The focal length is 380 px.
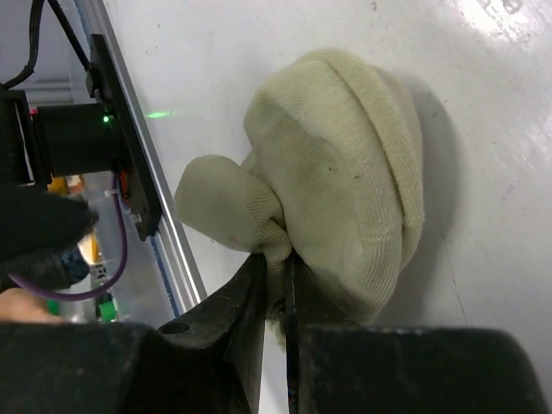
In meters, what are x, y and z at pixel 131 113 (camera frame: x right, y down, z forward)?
(-0.126, -0.081, 0.333)

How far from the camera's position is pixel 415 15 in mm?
88

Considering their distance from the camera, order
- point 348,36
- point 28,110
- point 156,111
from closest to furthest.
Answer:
point 348,36 < point 156,111 < point 28,110

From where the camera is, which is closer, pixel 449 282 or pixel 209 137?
pixel 449 282

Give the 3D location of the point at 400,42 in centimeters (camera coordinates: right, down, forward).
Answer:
(3.1, -4.1, 9.3)

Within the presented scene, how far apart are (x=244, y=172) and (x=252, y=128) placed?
16 millimetres

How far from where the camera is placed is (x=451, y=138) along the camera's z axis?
8.7cm

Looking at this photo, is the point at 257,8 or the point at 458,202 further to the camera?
the point at 257,8

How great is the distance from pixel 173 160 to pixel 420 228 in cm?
21.2

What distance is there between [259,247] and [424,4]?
0.08 meters

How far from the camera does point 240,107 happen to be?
0.17m

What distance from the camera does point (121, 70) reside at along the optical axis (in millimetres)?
341

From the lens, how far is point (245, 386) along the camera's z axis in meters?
0.07

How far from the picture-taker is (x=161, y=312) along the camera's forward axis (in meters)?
0.38

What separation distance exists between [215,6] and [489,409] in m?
0.18

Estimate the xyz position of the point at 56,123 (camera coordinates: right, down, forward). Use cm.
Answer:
(-18.1, -6.9, 31.7)

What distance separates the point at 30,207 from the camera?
0.374 ft

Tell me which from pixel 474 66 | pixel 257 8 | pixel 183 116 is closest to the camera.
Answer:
pixel 474 66

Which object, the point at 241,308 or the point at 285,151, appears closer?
the point at 241,308

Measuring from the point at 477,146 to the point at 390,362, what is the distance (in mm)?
67

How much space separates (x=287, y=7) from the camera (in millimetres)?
128

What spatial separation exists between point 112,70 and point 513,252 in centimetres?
36.6

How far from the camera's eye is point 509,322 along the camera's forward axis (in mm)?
83
